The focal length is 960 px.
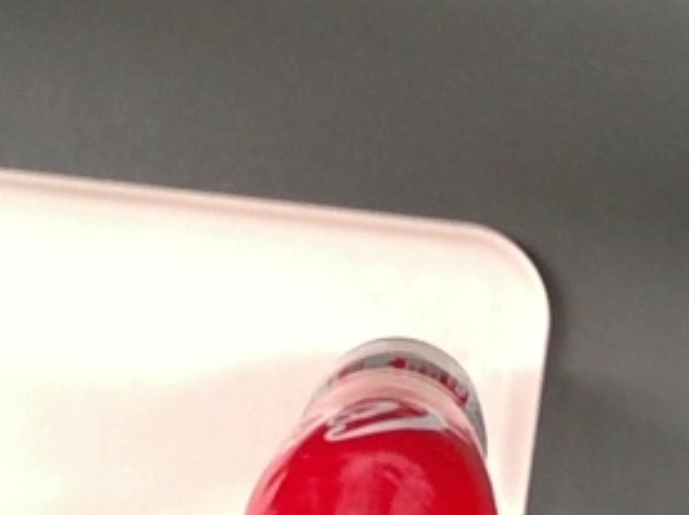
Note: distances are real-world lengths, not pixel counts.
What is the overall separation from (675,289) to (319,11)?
166 mm

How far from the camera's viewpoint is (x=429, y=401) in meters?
0.20

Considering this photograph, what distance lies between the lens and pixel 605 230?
344mm

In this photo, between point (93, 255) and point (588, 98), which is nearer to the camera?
point (588, 98)

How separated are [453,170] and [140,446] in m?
0.16

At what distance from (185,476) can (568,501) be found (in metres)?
0.14

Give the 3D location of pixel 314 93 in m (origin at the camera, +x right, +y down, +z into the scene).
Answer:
(-0.011, -0.061, 0.362)

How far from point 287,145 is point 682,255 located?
0.15 m

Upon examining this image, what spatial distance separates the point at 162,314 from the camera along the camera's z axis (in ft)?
1.21

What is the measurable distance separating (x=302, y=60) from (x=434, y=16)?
0.169 feet

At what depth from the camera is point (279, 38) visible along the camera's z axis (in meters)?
0.36

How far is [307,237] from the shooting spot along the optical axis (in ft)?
1.18

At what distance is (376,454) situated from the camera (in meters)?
0.17

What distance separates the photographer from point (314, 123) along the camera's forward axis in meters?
0.36

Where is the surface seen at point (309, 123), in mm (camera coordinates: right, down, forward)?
(-12, -50, 362)

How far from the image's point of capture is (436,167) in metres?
0.35

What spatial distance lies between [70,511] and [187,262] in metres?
0.11

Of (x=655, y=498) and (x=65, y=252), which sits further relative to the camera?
(x=65, y=252)

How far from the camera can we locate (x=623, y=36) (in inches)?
13.51

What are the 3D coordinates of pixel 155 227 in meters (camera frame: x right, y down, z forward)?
(-0.071, -0.011, 0.371)
